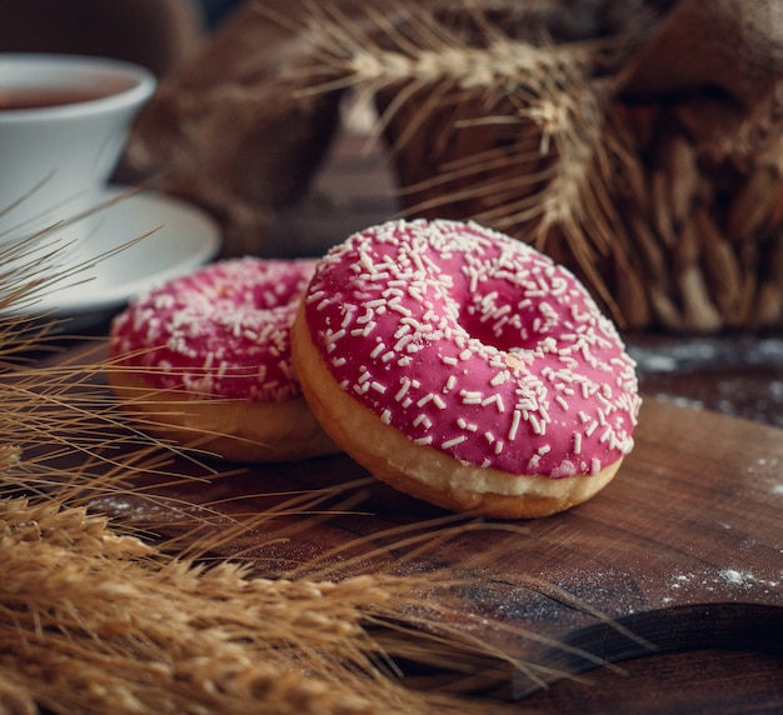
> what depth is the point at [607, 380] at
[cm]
About 38.9 cm
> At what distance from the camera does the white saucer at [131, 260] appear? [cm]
About 53.3 cm
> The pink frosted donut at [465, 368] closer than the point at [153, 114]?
Yes
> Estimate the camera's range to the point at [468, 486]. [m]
About 0.371 m
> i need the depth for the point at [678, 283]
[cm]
About 51.6 cm
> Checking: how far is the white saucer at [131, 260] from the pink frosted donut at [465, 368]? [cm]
About 19.8 cm
